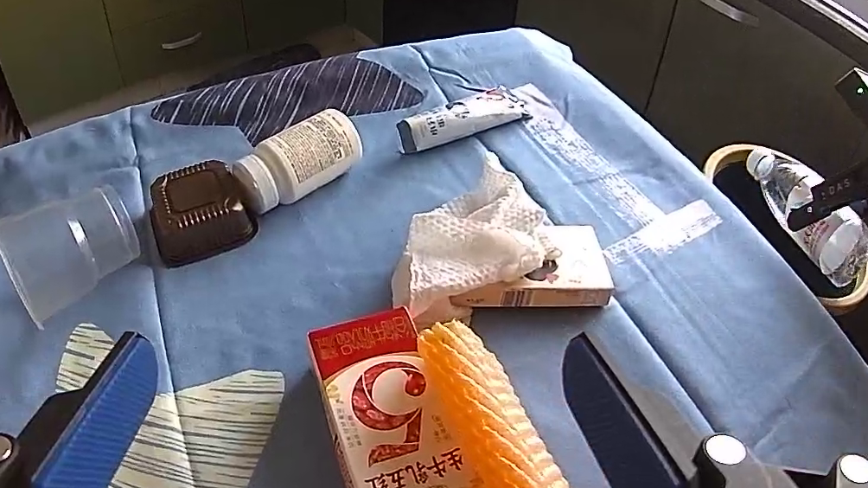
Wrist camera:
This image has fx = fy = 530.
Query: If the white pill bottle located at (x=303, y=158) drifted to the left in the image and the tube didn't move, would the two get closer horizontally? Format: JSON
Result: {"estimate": "no"}
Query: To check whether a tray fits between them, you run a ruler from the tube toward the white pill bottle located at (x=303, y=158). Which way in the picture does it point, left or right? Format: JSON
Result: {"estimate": "left"}
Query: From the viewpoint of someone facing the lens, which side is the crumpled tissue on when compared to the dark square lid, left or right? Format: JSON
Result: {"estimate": "left"}
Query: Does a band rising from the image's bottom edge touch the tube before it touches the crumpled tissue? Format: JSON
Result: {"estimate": "no"}
